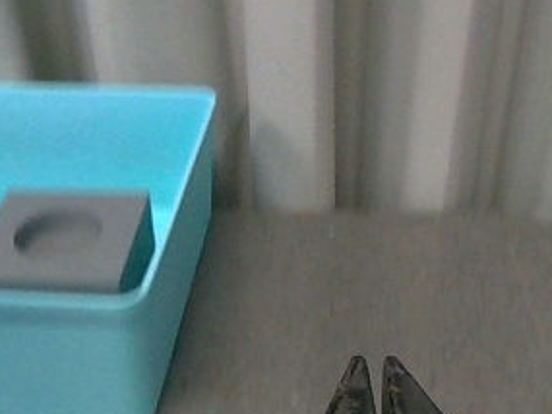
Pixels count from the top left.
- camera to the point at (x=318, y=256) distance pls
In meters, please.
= 0.562
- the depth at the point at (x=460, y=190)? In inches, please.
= 24.3
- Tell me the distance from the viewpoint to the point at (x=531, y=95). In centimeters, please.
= 59.2
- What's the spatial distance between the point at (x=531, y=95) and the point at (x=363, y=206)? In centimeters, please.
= 16.1
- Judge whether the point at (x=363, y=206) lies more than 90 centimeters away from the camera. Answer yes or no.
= no
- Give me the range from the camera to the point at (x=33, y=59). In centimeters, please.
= 58.7
